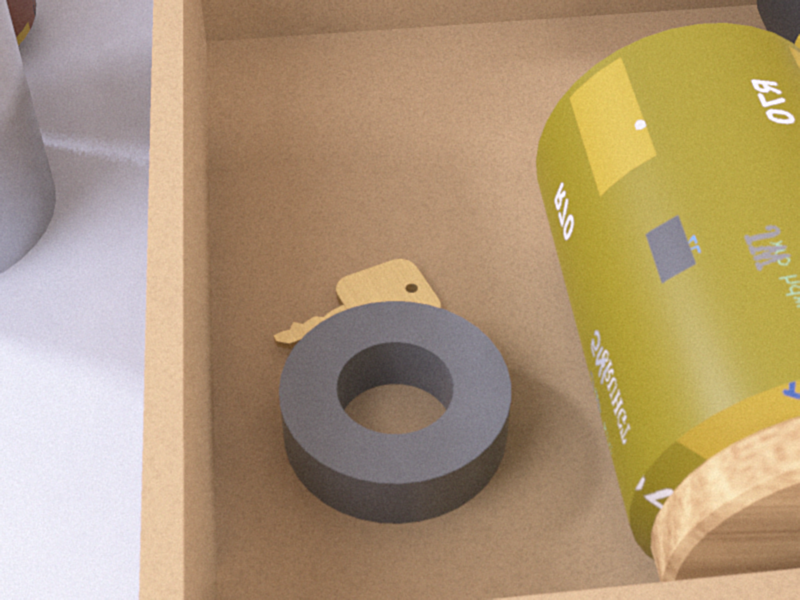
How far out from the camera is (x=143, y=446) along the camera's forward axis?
0.28m

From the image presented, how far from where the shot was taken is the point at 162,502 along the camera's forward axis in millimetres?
270

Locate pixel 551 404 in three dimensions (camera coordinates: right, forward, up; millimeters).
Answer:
(44, 378, -30)

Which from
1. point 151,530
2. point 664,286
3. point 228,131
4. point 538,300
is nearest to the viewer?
point 151,530

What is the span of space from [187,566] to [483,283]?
0.553 ft

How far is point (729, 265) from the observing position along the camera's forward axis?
0.984ft

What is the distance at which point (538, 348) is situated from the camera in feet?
1.28

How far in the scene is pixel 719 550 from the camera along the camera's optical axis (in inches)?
11.19

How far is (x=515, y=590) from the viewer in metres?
0.34

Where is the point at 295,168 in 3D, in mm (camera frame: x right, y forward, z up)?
(-35, 445, 45)

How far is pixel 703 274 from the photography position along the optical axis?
0.30 m

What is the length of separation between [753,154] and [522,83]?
0.548 ft

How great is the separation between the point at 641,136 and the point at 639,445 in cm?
8.4

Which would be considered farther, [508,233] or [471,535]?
[508,233]

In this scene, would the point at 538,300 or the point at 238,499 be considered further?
the point at 538,300

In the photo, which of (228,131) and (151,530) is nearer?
(151,530)

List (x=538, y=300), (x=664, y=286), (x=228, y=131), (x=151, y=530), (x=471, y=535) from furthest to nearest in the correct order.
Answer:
(x=228, y=131) → (x=538, y=300) → (x=471, y=535) → (x=664, y=286) → (x=151, y=530)

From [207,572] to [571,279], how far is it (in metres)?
0.12

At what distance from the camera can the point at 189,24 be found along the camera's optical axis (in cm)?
40.8

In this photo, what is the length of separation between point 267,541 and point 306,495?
0.02 metres

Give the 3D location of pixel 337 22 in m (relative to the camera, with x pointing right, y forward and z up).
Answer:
(-0.023, 0.493, 0.104)

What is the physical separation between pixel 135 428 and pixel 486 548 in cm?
10.7

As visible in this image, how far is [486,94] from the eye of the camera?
0.47m
